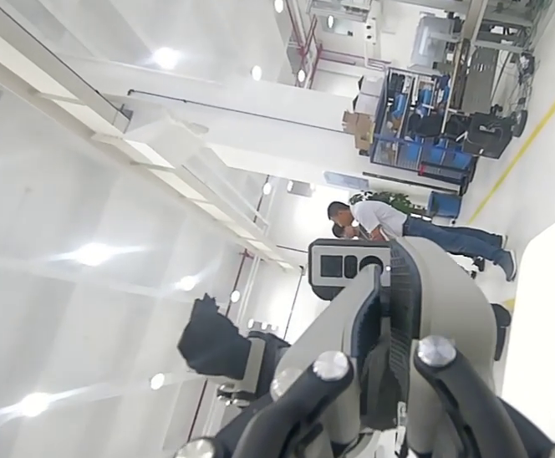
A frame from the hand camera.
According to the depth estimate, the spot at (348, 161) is 429 cm from the camera.
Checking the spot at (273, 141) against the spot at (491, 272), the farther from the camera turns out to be the spot at (273, 141).
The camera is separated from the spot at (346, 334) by 9 cm.
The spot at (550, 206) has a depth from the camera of 202 cm.
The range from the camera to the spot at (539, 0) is 314 cm.
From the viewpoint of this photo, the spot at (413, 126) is 410 cm away.
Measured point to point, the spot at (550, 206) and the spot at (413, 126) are 232 cm apart.
